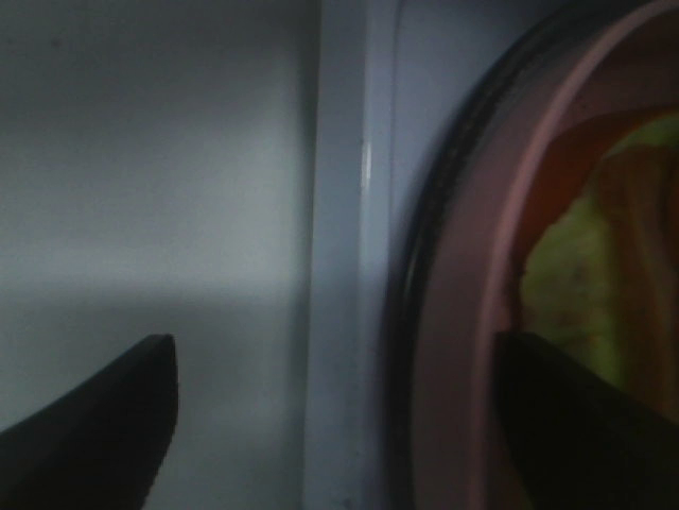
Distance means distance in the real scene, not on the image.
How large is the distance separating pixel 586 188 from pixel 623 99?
35mm

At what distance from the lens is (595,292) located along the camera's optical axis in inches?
5.01

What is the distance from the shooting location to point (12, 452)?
0.07 meters

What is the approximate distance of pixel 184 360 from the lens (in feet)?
0.49

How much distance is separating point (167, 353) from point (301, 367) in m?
0.06

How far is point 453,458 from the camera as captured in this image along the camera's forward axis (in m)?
0.10

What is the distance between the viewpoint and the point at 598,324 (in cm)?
12.6

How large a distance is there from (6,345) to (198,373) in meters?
0.05

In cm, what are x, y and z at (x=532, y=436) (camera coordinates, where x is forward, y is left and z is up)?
(10.6, -3.8, -4.0)

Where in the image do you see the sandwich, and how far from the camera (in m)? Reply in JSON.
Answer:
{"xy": [594, 245], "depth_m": 0.129}

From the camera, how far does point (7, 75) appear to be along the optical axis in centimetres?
13.4

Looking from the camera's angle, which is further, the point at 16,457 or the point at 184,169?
the point at 184,169

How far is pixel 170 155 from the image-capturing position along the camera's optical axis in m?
0.15

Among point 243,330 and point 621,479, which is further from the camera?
point 243,330

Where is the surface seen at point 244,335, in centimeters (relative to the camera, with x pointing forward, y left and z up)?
(15.9, 2.8, -3.0)

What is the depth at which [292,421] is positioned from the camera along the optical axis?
0.542ft

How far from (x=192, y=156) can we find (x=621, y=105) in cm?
12.0

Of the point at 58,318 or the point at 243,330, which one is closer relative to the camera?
the point at 58,318

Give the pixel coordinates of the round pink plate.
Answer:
(457, 318)
